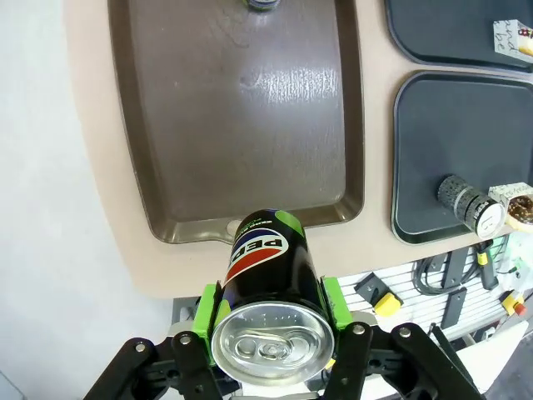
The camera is 36.9 centimeters above the table.
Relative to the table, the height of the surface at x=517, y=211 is 6.5 centimeters.
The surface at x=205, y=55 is 0.0 centimeters above the table.
